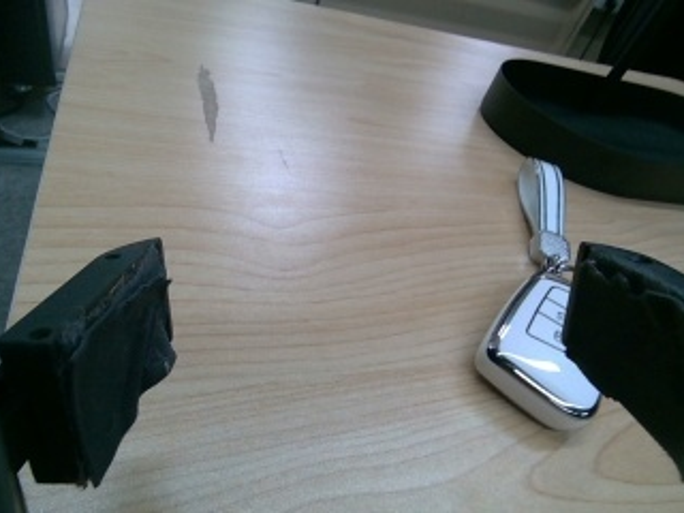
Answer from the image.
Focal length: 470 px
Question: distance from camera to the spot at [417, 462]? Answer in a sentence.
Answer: Looking through the camera, the spot at [417, 462] is about 0.136 meters away.

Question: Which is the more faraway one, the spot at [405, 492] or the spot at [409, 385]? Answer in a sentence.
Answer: Of the spot at [405, 492] and the spot at [409, 385], the one with the larger depth is the spot at [409, 385].

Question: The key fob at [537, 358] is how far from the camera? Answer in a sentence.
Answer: The camera sees the key fob at [537, 358] at a depth of 0.159 meters.

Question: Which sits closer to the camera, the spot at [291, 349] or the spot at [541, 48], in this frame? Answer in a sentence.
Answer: For the spot at [291, 349] versus the spot at [541, 48], closer to the camera is the spot at [291, 349].

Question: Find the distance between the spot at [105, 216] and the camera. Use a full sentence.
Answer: The camera's distance to the spot at [105, 216] comes out to 0.171 meters.

